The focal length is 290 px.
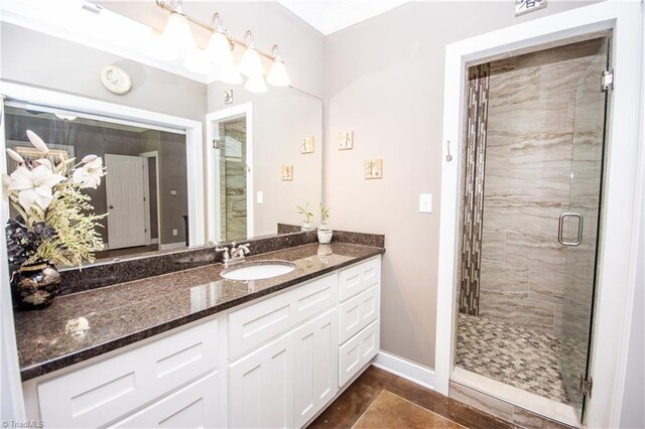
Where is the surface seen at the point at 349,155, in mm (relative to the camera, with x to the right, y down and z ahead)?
(202, -446, 2156)

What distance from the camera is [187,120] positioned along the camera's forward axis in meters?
1.47

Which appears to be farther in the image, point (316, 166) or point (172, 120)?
point (316, 166)

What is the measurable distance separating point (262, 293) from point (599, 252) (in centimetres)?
162

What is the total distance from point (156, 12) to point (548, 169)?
9.93ft

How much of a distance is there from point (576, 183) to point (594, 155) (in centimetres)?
37

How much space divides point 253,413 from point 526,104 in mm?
3129

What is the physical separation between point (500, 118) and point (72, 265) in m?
3.29

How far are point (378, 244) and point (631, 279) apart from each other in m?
1.23

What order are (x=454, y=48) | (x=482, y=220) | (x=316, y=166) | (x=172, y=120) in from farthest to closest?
(x=482, y=220)
(x=316, y=166)
(x=454, y=48)
(x=172, y=120)

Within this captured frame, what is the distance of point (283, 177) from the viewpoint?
2098 millimetres

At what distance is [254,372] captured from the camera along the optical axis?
1.16m

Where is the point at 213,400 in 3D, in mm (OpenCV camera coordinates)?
(-391, 665, 1020)

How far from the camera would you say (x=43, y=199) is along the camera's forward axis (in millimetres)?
868

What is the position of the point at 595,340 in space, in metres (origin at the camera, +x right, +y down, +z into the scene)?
(1.33, 0.62, 1.39)

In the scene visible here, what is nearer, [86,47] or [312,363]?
[86,47]

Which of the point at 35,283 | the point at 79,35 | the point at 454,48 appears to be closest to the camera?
the point at 35,283

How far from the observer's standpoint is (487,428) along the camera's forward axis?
1.56 meters

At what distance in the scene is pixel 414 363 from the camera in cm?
193

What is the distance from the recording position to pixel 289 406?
1336 mm

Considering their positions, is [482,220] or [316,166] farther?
[482,220]

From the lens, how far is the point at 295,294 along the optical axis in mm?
1350

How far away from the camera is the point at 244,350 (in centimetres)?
112
